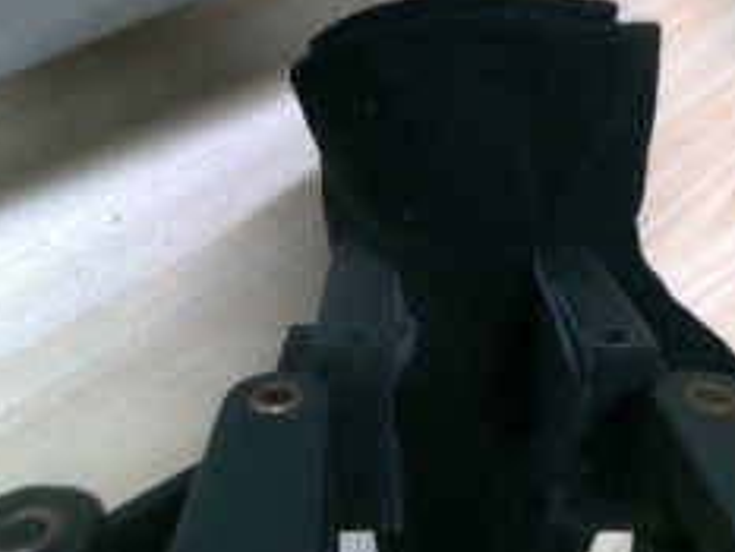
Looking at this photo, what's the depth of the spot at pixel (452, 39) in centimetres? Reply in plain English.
In this image, the depth of the spot at pixel (452, 39) is roughly 8.4 centimetres.
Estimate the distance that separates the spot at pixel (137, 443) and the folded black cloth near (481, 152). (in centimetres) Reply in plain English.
distance from the spot at pixel (137, 443) to the folded black cloth near (481, 152) is roughly 11.1 centimetres
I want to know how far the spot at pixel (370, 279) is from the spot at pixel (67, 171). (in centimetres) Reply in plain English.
A string stretched from the spot at pixel (370, 279) to the spot at pixel (67, 171) would measure 9.5 centimetres.
